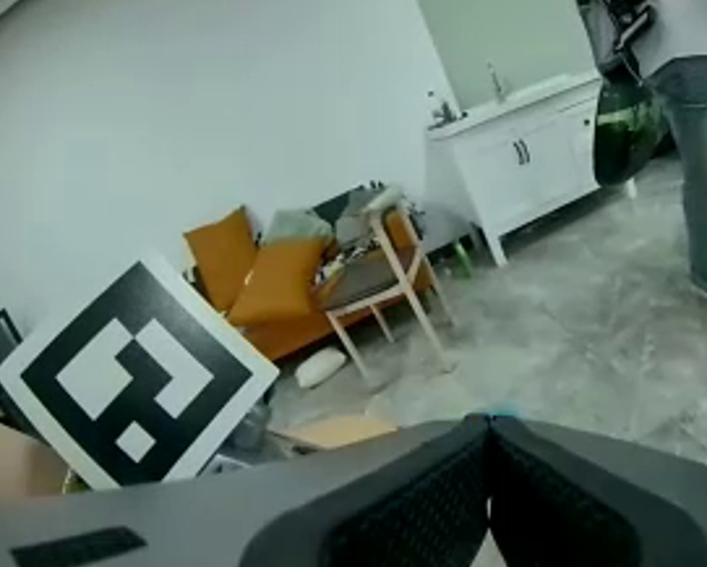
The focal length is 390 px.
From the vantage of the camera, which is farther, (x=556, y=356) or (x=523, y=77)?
(x=523, y=77)

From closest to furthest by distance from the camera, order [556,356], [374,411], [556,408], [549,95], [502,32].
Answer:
[556,408] → [556,356] → [374,411] → [549,95] → [502,32]

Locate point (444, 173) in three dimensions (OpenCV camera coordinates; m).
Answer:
(0.535, -0.666, 2.287)

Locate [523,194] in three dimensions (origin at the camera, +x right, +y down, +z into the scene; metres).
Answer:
(0.867, -0.459, 1.871)

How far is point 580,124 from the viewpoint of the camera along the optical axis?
1724 millimetres

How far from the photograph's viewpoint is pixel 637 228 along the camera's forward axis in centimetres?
152.5

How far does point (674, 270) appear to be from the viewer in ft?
3.741

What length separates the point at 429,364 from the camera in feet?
5.116

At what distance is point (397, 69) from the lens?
210.6 centimetres

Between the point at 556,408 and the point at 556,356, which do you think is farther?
the point at 556,356

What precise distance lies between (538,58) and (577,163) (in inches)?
34.58

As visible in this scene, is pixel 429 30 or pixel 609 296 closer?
pixel 609 296

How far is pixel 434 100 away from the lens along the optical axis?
2.008m

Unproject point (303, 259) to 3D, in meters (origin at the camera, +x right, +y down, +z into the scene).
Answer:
(-0.237, -0.109, 1.942)

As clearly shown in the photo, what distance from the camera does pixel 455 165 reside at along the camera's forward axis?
6.045 ft

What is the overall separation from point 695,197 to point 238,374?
3.879 ft

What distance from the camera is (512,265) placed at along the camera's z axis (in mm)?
1912

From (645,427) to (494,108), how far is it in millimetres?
1561

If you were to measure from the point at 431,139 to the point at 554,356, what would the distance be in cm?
142.5

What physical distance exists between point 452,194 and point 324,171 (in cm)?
78.7

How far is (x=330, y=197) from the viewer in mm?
2359

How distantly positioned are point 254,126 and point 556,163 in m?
1.729

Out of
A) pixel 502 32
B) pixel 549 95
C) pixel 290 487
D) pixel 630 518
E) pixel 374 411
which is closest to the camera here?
pixel 630 518
